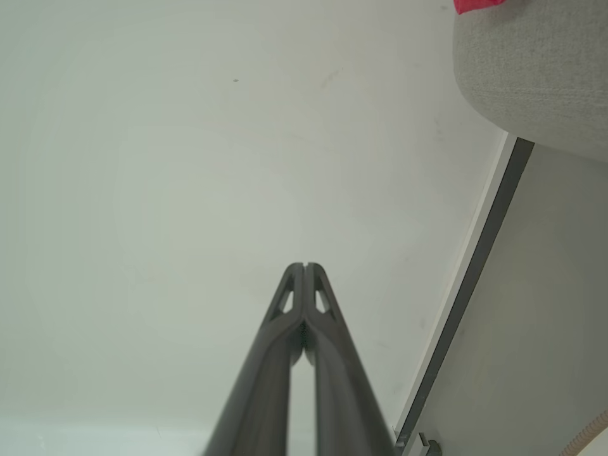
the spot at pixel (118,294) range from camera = 0.727 metres
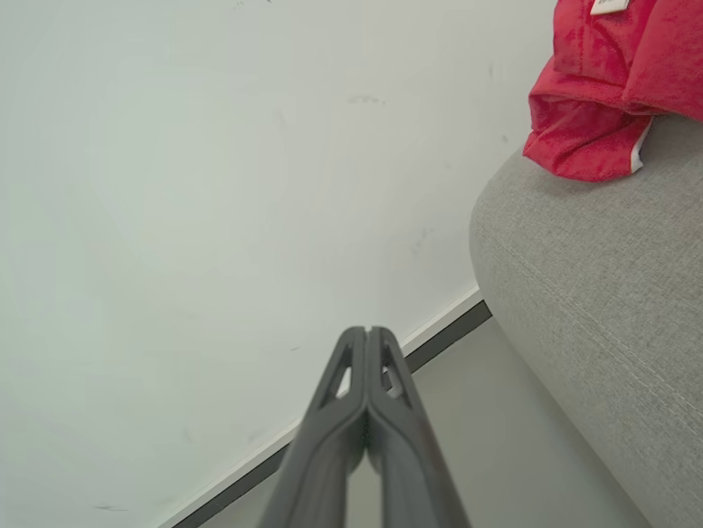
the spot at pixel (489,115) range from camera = 0.644 metres
